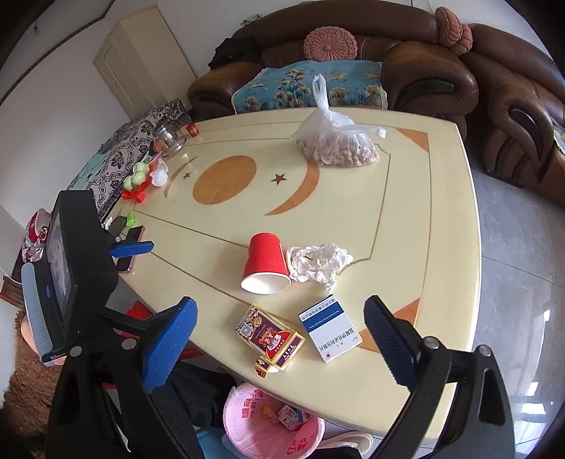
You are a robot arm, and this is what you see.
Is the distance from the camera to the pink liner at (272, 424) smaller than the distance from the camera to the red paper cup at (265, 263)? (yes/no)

No

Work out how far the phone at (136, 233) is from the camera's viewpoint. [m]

Its depth is about 0.572 m.

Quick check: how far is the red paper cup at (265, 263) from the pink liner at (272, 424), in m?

Approximately 0.626 m.

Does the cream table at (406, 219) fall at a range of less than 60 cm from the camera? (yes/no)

Yes

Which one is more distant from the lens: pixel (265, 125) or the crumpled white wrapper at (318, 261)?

Pixel (265, 125) is further.

